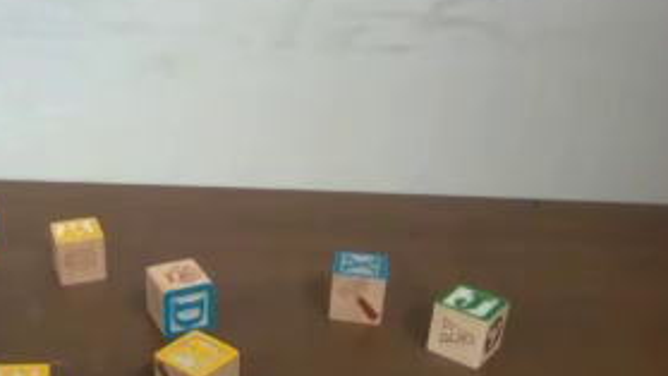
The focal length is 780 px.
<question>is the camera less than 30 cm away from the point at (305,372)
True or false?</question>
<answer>false</answer>
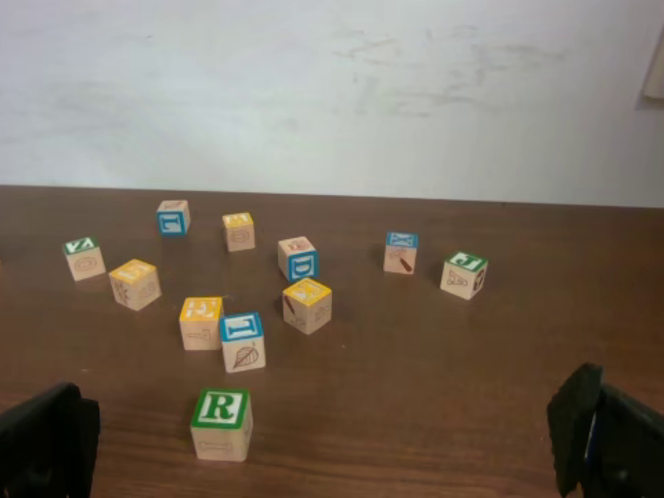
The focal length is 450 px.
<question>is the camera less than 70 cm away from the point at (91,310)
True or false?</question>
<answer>true</answer>
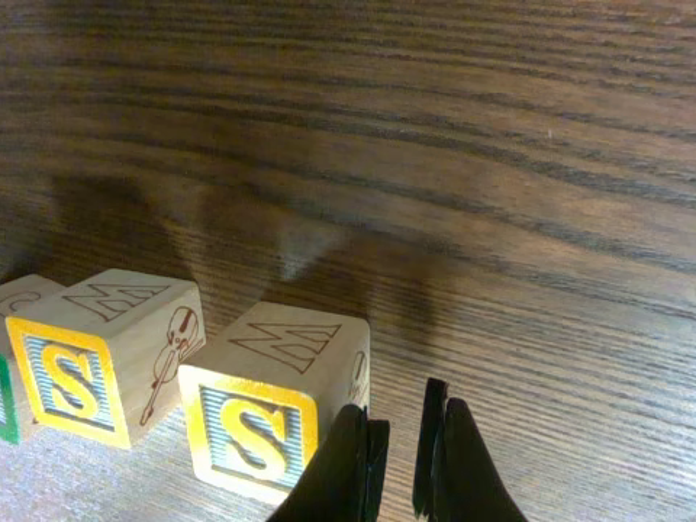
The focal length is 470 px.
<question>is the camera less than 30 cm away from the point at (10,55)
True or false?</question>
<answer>true</answer>
